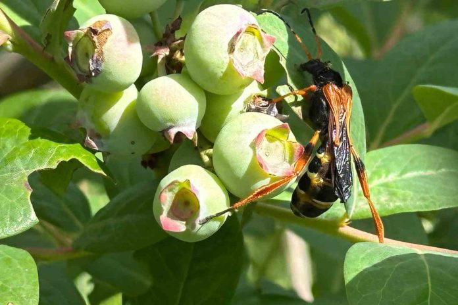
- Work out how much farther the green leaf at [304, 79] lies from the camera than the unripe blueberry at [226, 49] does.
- 0.9 inches
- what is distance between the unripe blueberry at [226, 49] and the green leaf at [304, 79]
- 1.0 inches
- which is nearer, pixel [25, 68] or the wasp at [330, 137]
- the wasp at [330, 137]
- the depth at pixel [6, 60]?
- 6.5 inches
